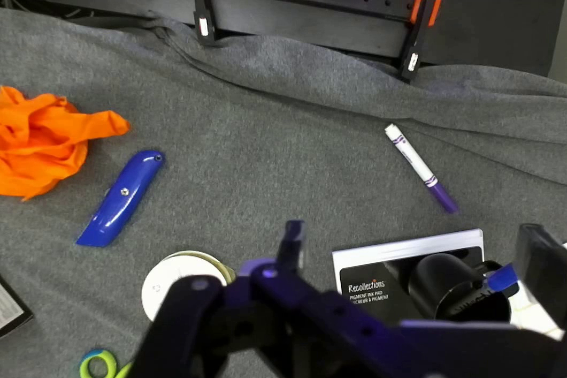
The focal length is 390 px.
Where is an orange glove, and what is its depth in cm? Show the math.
Location: (46, 131)
Edges: (50, 189), (66, 99)
Size in the image = √((66 − 50)² + (189 − 99)²) = 91 px
Real size ≈ 10.3 cm
Distance from the camera = focal length × real size / size in the image = 390 × 10.3 / 91 = 44.1 cm
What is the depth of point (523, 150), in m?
0.494
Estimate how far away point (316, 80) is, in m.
0.447
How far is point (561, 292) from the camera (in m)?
0.131
